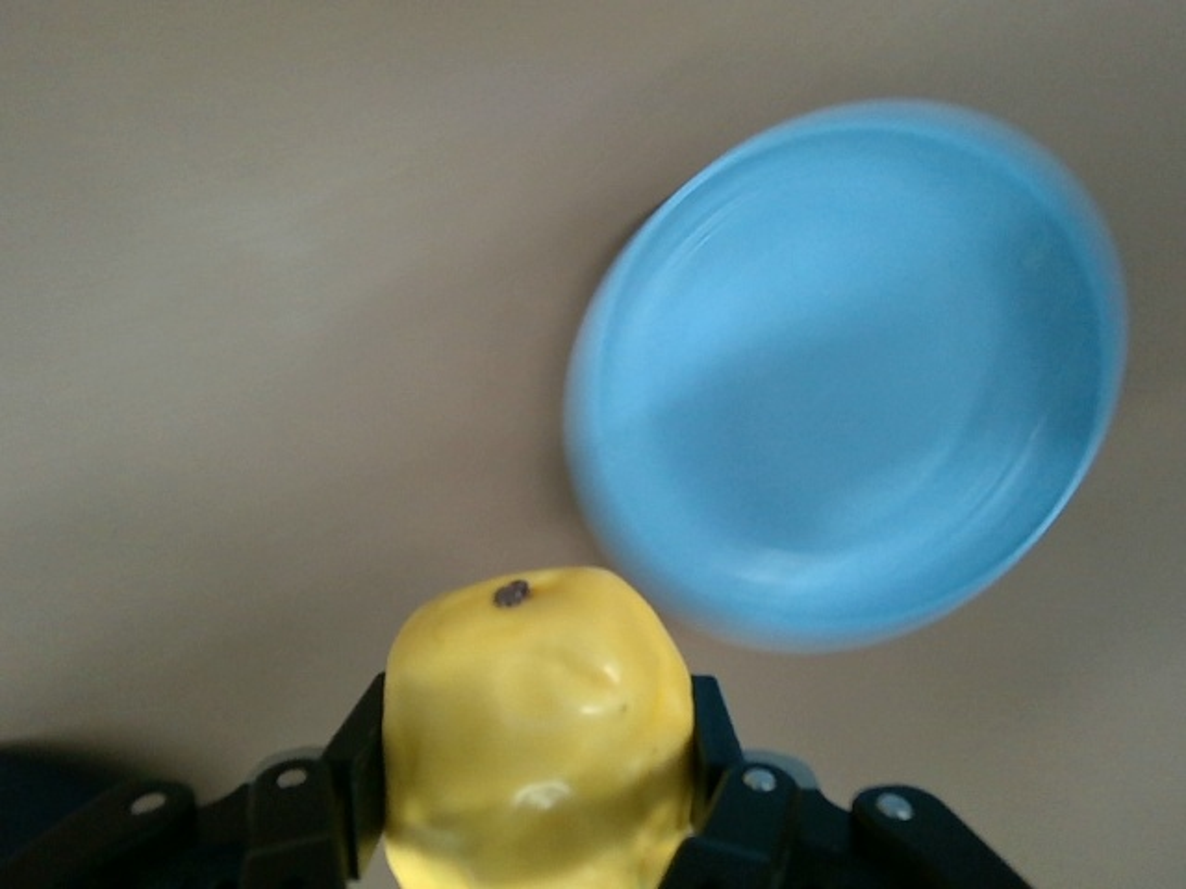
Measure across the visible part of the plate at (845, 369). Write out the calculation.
Actual span ≈ 20.0 cm
Opposite edges: (671, 197), (1025, 551)
Apparent span = √((1025 - 671)² + (551 - 197)²) = 501 px
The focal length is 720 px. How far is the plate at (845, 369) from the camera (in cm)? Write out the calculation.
Distance from the camera = focal length · actual span / apparent span = 720 · 20.0 / 501 = 28.7 cm
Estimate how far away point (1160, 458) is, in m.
0.309
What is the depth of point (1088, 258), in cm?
26.6
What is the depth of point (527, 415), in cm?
29.4
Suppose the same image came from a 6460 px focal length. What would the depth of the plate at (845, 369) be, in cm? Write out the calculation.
Distance from the camera = focal length · actual span / apparent span = 6460 · 20.0 / 501 = 257.9 cm
